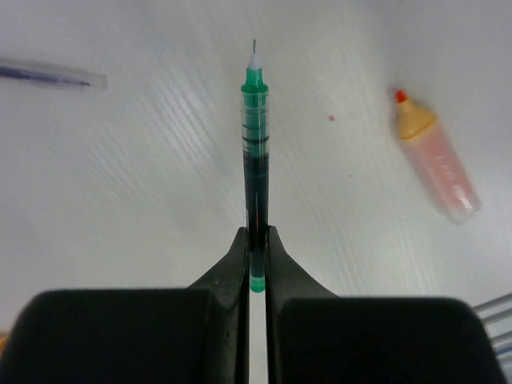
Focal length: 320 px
What's the minimum gripper opening that fits around the orange pen at 435,159?
Answer: approximately 0.025 m
Pick the farther one: the green pen at 255,135 or the orange pen at 435,159.
Answer: the orange pen
